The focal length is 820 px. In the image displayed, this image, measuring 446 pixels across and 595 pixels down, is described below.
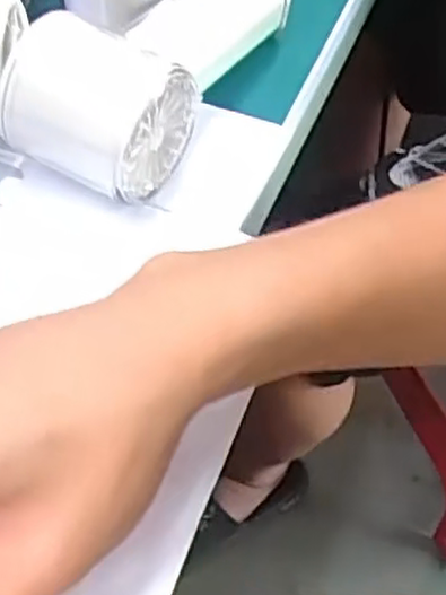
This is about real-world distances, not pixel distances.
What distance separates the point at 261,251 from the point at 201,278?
0.074 feet

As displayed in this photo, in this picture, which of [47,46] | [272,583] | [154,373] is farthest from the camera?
[272,583]

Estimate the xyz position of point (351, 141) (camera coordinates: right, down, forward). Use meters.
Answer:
(0.149, -0.180, 0.964)

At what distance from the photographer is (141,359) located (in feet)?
0.666

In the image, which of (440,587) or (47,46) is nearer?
(47,46)

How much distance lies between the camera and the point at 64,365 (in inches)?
7.92

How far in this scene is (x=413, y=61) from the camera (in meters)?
0.913

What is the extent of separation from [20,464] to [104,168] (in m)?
0.149

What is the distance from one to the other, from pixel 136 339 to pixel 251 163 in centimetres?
19.2

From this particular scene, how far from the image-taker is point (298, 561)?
3.286 feet

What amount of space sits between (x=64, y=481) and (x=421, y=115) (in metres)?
0.865

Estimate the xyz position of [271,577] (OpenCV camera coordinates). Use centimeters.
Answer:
(5.9, 34.2, 98.6)

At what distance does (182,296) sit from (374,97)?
775 mm

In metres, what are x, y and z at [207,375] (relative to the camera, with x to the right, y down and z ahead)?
(-0.004, 0.020, 0.209)

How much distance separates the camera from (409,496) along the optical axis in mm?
1027

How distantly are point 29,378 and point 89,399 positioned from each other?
0.052 feet

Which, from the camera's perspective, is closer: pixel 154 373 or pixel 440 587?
pixel 154 373

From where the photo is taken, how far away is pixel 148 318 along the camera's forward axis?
0.212 m

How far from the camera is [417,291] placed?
24.9 centimetres

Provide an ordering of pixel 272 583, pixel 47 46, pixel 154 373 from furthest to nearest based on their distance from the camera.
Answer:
pixel 272 583 > pixel 47 46 > pixel 154 373

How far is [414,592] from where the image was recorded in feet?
3.285

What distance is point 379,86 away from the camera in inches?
36.09

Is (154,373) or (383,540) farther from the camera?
(383,540)
